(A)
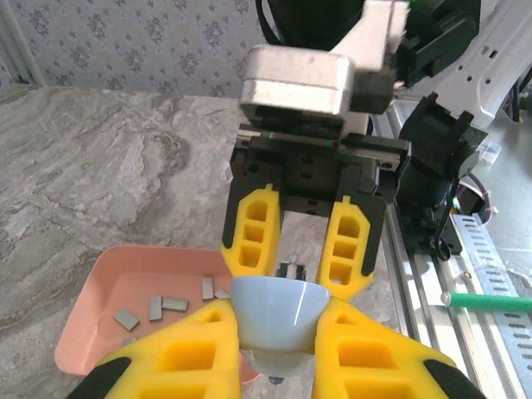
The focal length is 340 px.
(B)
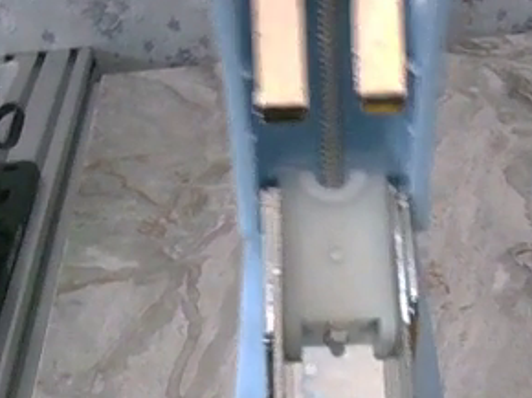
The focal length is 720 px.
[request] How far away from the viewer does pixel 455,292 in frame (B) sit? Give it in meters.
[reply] 0.39 metres
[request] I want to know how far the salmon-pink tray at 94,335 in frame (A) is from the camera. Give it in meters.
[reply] 0.34 metres
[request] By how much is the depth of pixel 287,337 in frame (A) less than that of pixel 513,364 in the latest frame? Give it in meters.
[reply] 0.26 metres
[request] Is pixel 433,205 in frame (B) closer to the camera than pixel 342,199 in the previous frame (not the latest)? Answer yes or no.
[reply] no
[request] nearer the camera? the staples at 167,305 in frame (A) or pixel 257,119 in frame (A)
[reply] pixel 257,119 in frame (A)
